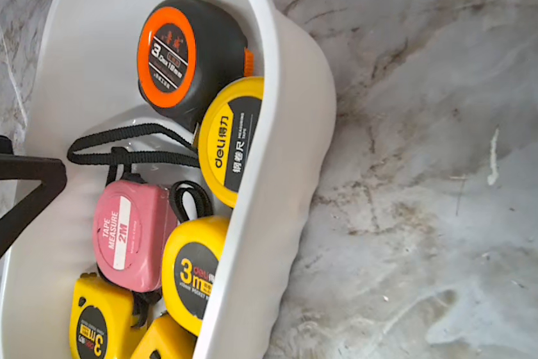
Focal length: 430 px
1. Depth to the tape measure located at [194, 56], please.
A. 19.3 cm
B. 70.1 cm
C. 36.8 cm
A. 19.3 cm
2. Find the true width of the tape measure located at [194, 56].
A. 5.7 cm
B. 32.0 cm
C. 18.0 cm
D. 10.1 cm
A. 5.7 cm
